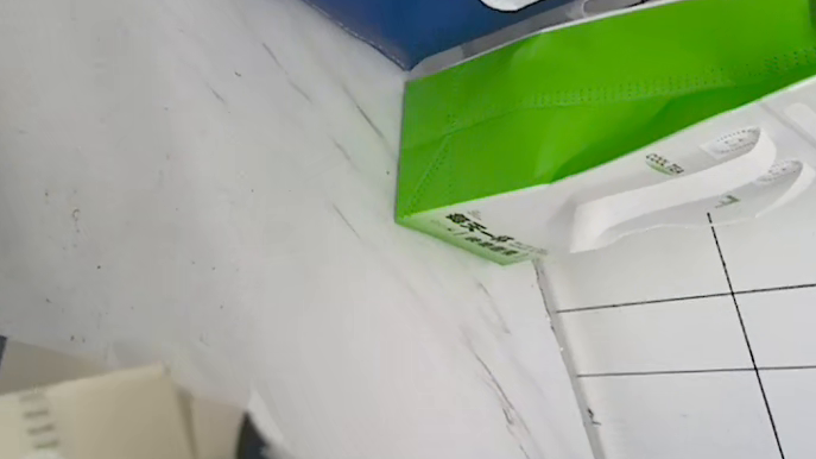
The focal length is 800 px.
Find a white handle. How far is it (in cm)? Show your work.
Pixel: (684, 196)
Endpoints: (571, 249), (772, 168)
Size in pixels = sqrt((772 - 571)^2 + (249 - 168)^2) = 217 px
Actual size ≈ 11.2 cm
Depth = focal length * actual size / size in pixels = 800 * 11.2 / 217 = 41.3 cm
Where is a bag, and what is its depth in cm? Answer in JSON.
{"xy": [669, 112], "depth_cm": 41.4}
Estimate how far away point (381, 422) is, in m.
0.507
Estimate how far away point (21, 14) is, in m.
0.391
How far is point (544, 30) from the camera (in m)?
0.492
